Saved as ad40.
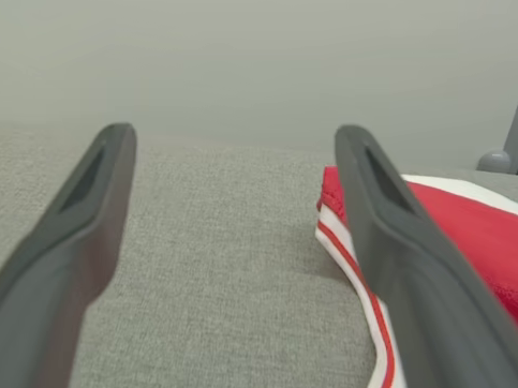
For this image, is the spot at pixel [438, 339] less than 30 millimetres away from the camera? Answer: No.
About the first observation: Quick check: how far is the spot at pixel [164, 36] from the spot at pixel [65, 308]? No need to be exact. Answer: 627 millimetres.
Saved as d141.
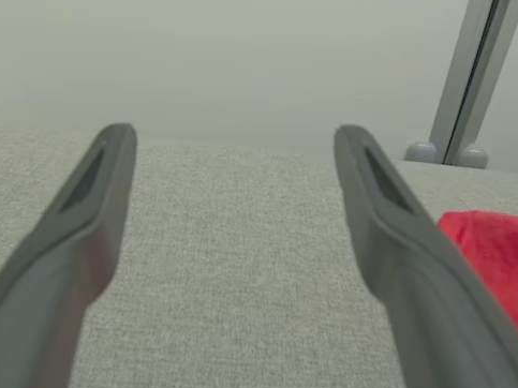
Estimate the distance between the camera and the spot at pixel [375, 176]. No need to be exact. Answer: 93 millimetres.
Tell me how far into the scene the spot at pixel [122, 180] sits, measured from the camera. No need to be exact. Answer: 94 millimetres.
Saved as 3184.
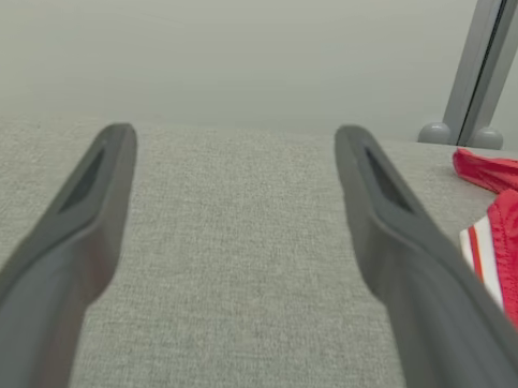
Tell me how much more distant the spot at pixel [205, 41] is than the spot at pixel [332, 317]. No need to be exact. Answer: 386 millimetres.
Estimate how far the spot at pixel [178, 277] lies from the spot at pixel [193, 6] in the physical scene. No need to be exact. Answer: 437 millimetres.
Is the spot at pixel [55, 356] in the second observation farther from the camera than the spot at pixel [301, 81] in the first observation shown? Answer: No.
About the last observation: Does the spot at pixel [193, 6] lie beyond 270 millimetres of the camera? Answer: Yes.
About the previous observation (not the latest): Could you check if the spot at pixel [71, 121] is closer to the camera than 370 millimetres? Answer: No.
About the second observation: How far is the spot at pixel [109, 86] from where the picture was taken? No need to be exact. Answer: 683 millimetres.
